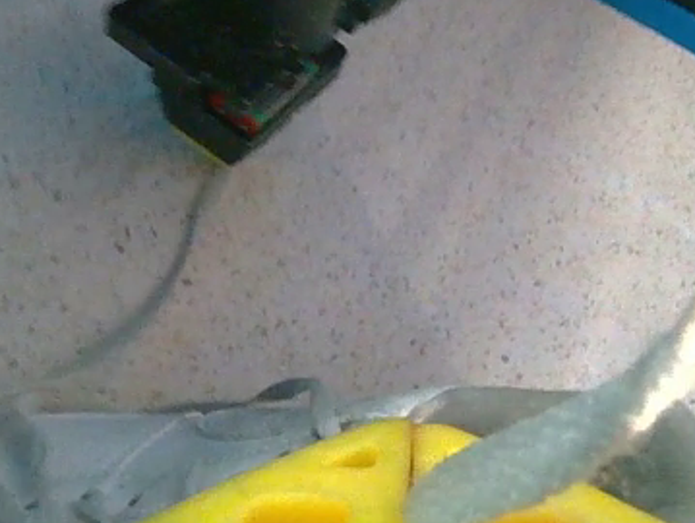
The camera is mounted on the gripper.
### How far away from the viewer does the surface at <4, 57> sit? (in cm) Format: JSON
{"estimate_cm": 36.3}

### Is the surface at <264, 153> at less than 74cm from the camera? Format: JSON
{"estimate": true}

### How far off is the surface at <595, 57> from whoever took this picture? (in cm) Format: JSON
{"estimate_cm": 50.6}

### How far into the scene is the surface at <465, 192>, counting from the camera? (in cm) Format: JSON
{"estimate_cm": 39.8}

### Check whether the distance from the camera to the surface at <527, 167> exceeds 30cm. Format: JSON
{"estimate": true}

